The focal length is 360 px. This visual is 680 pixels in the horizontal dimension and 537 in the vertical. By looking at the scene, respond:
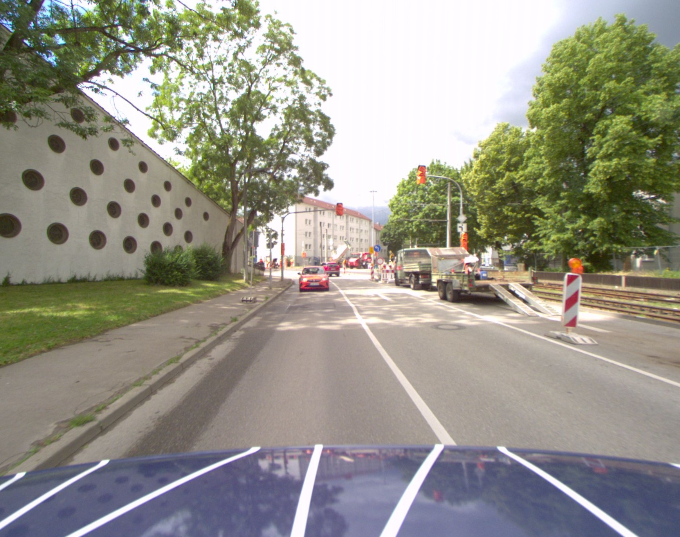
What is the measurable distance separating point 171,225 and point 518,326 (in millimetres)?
20950

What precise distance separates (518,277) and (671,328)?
5225 mm

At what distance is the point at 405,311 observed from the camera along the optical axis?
11.9 m

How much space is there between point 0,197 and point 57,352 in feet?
40.3

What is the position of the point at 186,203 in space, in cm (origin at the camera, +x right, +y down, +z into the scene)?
(-1072, -448, 2404)

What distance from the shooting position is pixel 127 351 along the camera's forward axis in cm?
619

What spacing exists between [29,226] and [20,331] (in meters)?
10.7

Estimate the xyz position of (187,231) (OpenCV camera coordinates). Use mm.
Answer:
(-10708, -2583, 24117)

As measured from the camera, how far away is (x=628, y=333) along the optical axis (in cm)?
819

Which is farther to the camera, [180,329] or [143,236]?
[143,236]

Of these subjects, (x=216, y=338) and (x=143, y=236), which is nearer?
(x=216, y=338)

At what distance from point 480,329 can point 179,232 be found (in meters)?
20.7

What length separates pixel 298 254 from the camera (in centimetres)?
7460

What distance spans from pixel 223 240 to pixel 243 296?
13.4 meters

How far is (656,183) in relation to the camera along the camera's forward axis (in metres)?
26.8

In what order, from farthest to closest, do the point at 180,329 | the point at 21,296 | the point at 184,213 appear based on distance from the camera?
the point at 184,213
the point at 21,296
the point at 180,329

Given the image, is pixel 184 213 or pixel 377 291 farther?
pixel 184 213

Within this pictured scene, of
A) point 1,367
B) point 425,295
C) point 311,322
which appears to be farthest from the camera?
point 425,295

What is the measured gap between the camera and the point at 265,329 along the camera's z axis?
934 centimetres

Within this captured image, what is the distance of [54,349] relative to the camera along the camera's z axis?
234 inches

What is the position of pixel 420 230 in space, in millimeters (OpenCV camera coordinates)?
(9765, -4650, 44985)

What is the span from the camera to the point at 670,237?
24259 millimetres

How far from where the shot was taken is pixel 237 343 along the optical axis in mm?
7568
